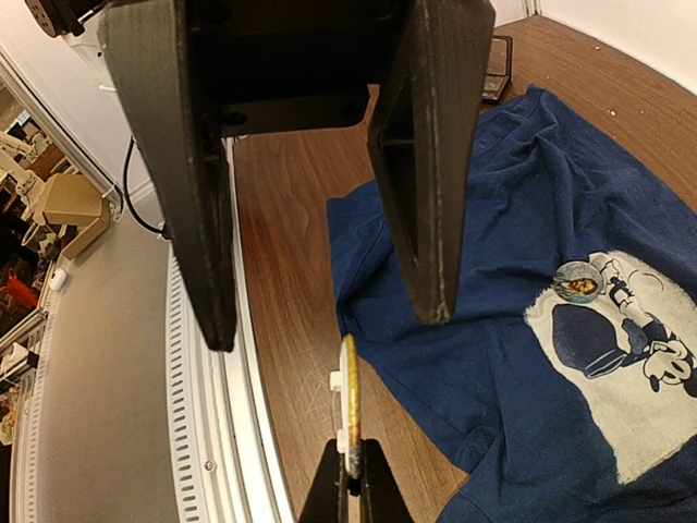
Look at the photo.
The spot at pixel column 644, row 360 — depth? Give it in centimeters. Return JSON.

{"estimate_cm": 22.5}

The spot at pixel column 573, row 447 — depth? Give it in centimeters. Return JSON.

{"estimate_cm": 20.5}

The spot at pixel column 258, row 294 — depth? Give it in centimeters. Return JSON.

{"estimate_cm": 40.9}

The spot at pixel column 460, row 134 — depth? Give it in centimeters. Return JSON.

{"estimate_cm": 7.2}

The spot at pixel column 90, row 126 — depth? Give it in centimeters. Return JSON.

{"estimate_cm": 57.4}

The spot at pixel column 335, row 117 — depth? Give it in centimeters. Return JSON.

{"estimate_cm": 12.4}

